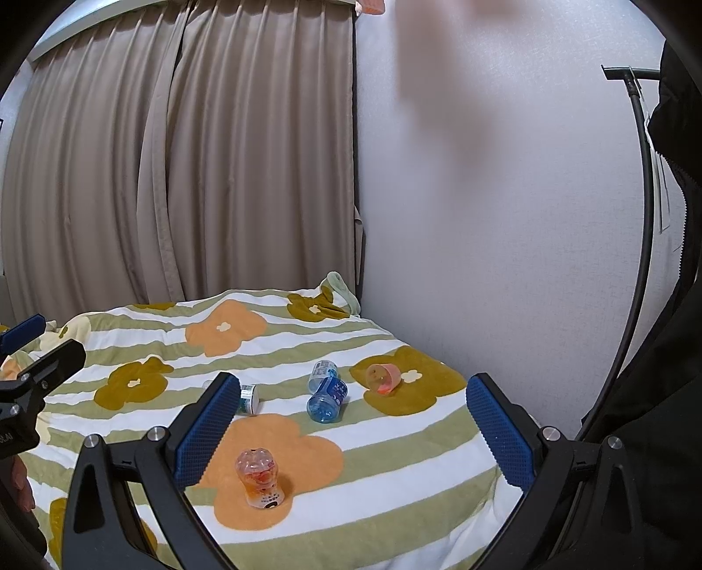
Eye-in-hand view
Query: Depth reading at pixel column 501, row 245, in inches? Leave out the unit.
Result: 26.7
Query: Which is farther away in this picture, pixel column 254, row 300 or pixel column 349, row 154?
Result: pixel column 349, row 154
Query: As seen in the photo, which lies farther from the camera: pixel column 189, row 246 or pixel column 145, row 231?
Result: pixel column 189, row 246
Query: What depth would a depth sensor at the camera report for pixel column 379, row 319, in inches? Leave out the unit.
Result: 54.2
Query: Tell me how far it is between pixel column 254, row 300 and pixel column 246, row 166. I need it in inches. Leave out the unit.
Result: 24.1
